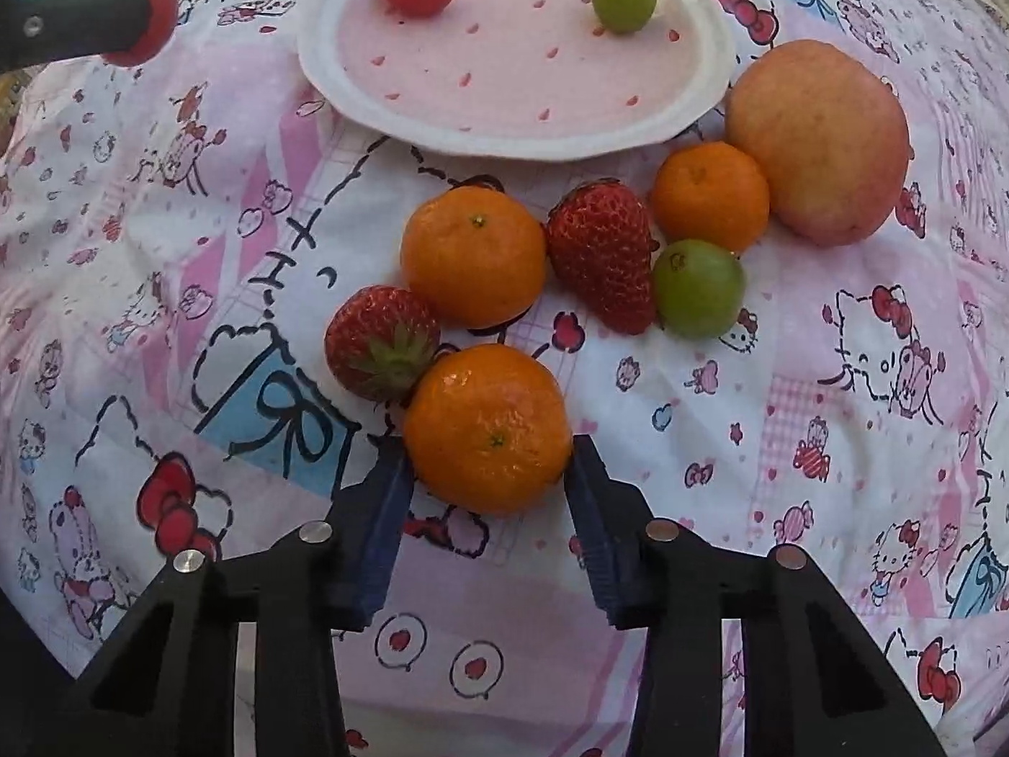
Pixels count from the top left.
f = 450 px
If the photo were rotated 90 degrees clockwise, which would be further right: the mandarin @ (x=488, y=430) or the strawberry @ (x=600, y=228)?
the strawberry

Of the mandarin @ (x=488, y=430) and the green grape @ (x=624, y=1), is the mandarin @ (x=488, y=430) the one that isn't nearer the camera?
no

